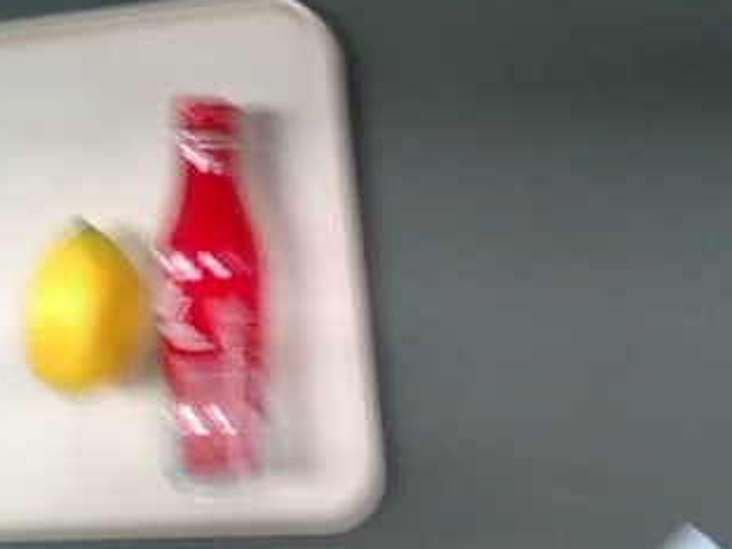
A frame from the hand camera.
If the fingers spread to 3.6 centimeters, is the bottle too wide for them? (yes/no) Answer: yes
To get the bottle to the horizontal middle of the wrist-camera image, which way does it need to be moved sideways? Answer: right
